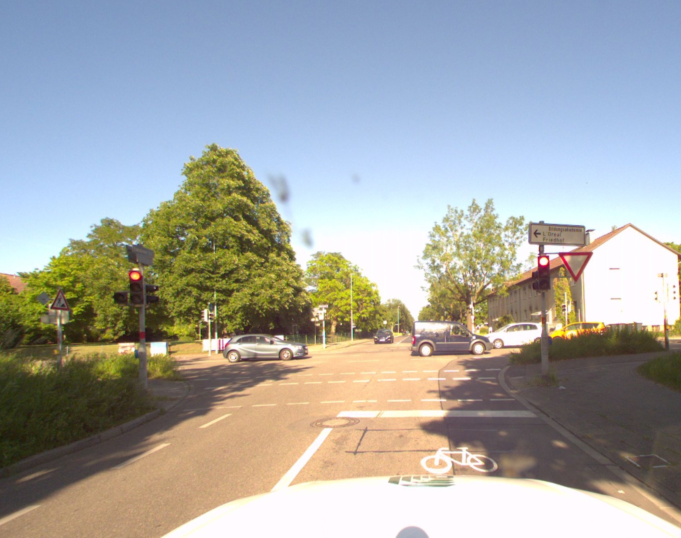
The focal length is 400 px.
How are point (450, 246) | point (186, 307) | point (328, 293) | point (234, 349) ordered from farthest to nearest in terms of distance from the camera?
1. point (328, 293)
2. point (450, 246)
3. point (186, 307)
4. point (234, 349)

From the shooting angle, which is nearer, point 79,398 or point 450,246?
point 79,398

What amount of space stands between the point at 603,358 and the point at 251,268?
2662cm

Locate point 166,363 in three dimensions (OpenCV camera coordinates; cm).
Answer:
(-600, 339, 1526)

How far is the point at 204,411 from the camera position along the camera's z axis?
8.28m

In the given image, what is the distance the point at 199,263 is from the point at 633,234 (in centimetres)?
3689

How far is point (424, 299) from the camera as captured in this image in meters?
72.0

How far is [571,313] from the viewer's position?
98.1ft

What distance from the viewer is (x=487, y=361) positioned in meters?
14.8

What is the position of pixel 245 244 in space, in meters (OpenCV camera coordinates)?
(-7.11, -1.73, 33.94)

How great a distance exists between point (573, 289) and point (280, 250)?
1091 inches

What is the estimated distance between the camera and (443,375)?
11184mm

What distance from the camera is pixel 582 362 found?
1087cm

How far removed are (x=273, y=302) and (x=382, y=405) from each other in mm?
24434

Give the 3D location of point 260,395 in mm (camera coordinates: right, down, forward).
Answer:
(-1858, 3026, 9884)

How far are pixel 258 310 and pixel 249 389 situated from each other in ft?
67.4

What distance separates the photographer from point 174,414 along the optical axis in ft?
27.6

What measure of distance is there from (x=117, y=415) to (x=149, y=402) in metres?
0.90

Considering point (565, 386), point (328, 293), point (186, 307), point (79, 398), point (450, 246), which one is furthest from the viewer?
point (328, 293)

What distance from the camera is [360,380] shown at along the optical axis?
11.1 meters

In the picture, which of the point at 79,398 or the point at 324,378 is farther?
the point at 324,378

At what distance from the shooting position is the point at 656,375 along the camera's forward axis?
7.49 m

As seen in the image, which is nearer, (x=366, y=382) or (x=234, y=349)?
(x=366, y=382)
